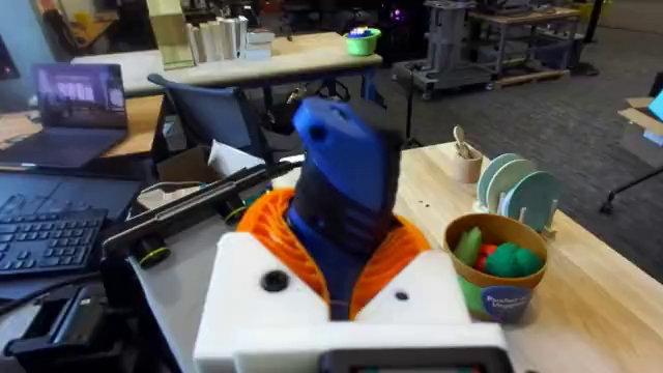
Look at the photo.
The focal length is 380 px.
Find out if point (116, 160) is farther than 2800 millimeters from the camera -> No.
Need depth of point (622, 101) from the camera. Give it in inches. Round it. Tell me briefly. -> In camera coordinates, point (622, 101) has a depth of 144 inches.
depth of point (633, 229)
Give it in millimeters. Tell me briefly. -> The z-distance from the camera to point (633, 229) is 2051 millimeters.
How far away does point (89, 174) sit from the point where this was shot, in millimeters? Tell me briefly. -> The camera is separated from point (89, 174) by 830 millimeters.
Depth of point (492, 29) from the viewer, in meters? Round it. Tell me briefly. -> The estimated depth of point (492, 29) from the camera is 4.65 meters.
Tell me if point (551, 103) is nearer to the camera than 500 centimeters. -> Yes.
